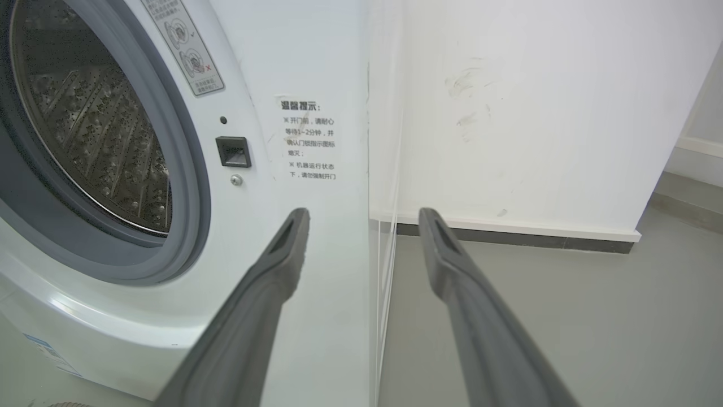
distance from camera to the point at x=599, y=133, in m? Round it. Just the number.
0.66

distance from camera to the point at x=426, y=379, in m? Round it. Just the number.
0.52

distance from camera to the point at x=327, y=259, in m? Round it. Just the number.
0.21

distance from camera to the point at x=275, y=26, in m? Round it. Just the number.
0.14

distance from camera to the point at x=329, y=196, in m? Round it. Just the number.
0.18

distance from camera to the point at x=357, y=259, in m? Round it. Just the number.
0.20

